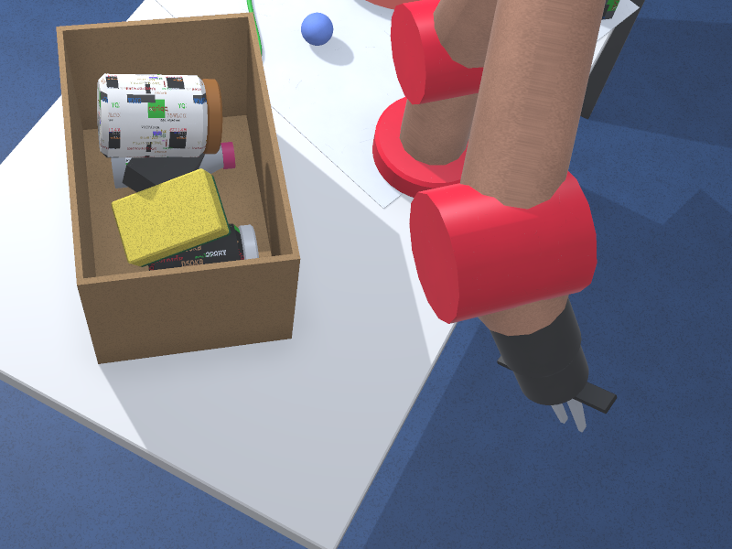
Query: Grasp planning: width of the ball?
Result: 3.8 cm.
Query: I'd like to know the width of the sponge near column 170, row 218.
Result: 6.9 cm.
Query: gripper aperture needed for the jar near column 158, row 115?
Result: 7.9 cm.
